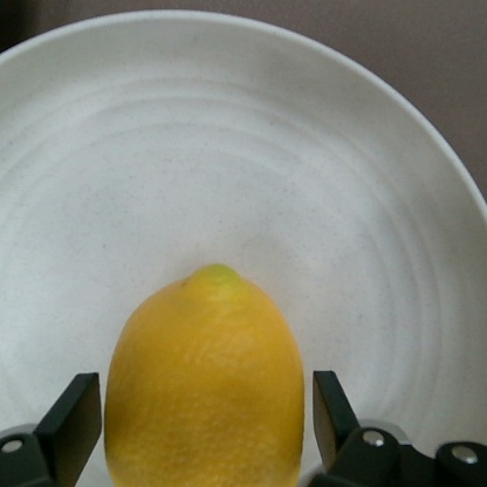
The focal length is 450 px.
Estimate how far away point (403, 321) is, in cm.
16.3
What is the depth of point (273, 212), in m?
0.162
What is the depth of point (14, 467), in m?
0.100
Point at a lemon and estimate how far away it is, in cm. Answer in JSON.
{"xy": [205, 389], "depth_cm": 11.9}
